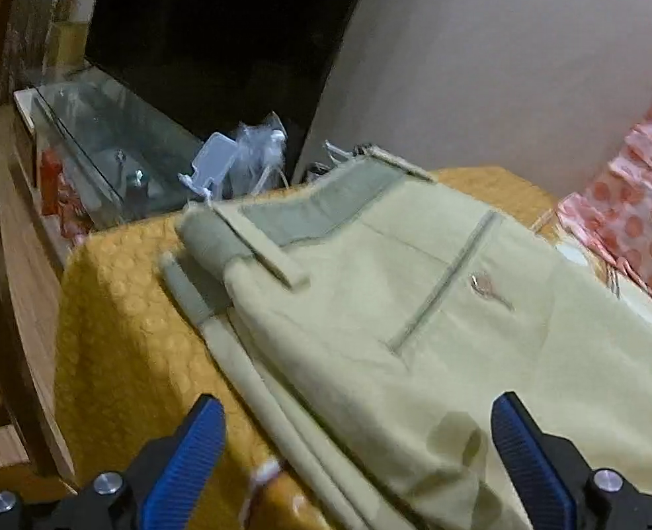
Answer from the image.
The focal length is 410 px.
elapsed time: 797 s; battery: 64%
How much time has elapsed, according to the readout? The elapsed time is 797 s.
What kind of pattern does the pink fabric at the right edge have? It has darker, reddish-pink round spots on a lighter pink background.
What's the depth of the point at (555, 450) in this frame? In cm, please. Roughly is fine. Around 7 centimetres
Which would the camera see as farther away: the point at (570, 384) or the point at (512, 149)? The point at (512, 149)
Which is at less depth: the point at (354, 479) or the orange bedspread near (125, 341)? The point at (354, 479)
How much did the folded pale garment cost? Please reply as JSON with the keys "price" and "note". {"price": null, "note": "The photo doesn't show what the garment cost, so I can't tell."}
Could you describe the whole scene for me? A folded pair of pale garments with grey-green trim lies on a mustard-yellow textured cloth, with two blue-padded gripper fingers in the foreground. Behind it are a large dark screen, a glass-topped stand and some clear plastic items, against a plain wall. Some pink fabric shows at the right edge.
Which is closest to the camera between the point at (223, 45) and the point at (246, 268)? The point at (246, 268)
